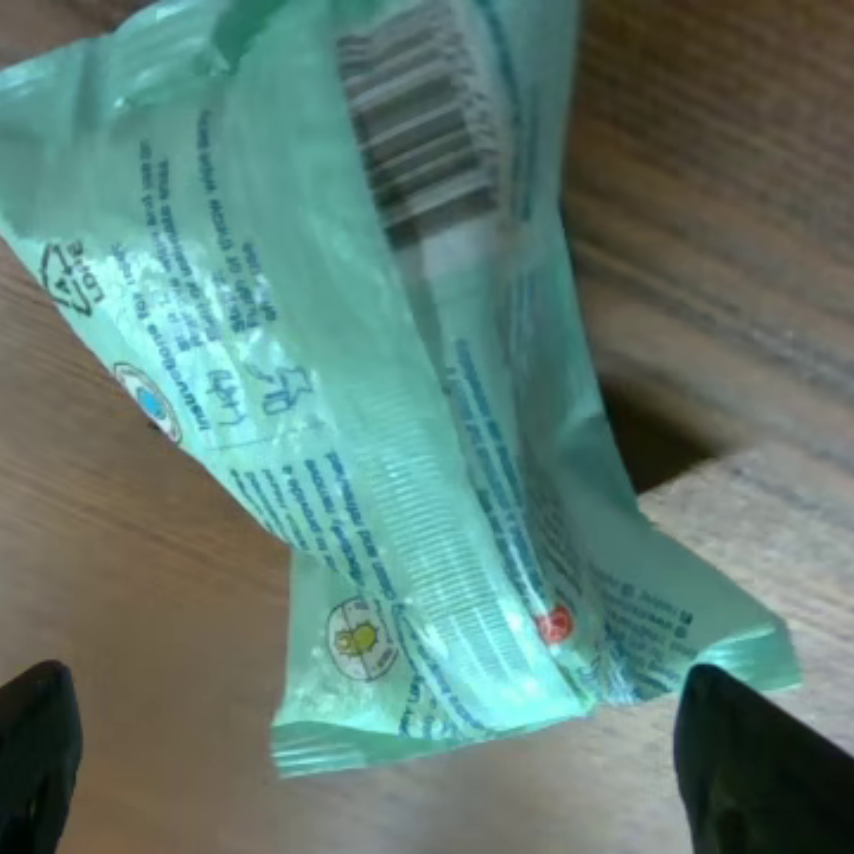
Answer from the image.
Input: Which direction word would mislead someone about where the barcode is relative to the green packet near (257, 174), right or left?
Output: left
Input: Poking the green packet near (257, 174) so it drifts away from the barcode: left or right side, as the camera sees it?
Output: right
